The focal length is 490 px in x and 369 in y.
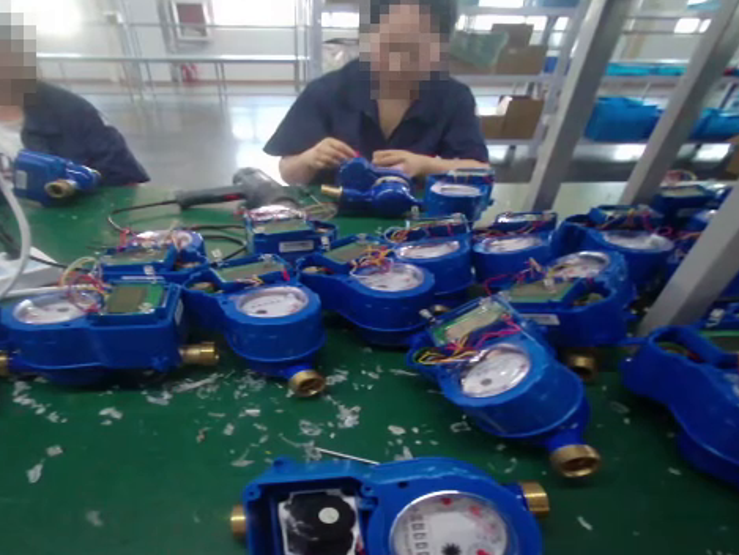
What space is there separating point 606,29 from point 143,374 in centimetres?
70.4

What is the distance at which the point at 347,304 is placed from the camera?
1.595 feet

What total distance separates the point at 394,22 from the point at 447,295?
2.615ft

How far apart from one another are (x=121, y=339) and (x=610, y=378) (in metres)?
0.449

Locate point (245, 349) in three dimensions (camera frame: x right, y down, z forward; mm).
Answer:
(-111, 85, 417)

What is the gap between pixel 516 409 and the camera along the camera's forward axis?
0.333 m

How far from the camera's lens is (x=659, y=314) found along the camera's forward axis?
489mm

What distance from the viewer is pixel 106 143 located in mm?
1178

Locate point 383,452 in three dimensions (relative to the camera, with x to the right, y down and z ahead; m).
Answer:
(0.011, 0.186, 0.367)

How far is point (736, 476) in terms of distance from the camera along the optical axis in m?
0.341

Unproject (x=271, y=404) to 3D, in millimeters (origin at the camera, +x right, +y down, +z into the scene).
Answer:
(-89, 152, 414)

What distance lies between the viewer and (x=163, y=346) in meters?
0.386

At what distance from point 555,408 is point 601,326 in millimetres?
148

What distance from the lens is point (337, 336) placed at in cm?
53.9

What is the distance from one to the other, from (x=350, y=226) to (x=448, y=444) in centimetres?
61.1

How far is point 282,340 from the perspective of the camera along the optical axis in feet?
1.321

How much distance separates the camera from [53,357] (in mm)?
383
